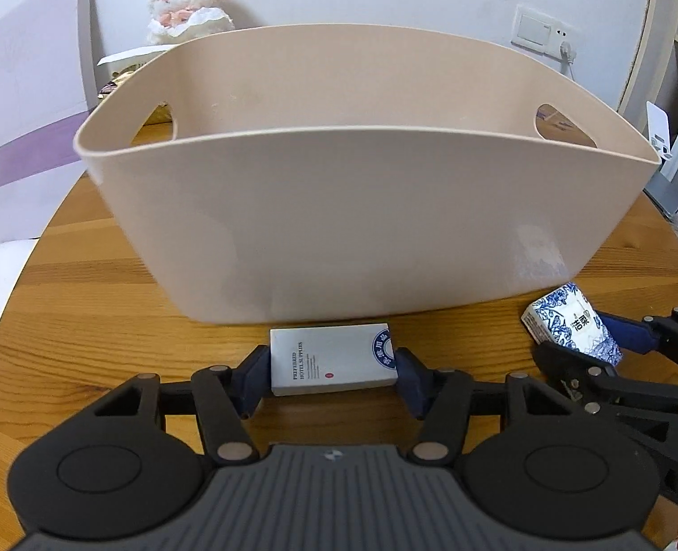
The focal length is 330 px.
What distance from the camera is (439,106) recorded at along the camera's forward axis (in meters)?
0.27

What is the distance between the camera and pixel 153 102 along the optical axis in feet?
0.53

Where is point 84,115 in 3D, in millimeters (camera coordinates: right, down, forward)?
(-447, -282, 408)

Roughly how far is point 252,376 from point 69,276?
19.4 centimetres

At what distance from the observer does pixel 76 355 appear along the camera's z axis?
0.511ft

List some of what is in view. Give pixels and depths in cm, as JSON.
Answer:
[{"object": "big beige tub", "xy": [356, 216], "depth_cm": 10.6}, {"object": "small white box", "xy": [330, 360], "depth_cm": 14.4}]

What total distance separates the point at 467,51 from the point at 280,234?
10.06 inches

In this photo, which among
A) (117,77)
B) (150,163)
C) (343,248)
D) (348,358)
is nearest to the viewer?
(150,163)

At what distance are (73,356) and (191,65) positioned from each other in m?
0.22

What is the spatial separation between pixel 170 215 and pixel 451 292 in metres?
0.13

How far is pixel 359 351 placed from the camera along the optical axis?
0.15 m

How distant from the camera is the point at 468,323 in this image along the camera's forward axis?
0.18 metres

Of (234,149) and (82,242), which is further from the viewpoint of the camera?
(82,242)

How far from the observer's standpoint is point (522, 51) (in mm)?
486

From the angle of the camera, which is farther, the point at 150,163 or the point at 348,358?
the point at 348,358

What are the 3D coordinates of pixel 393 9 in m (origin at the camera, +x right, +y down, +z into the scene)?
(0.096, -0.458, 0.436)

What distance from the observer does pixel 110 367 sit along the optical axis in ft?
0.51

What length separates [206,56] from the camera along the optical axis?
0.20m
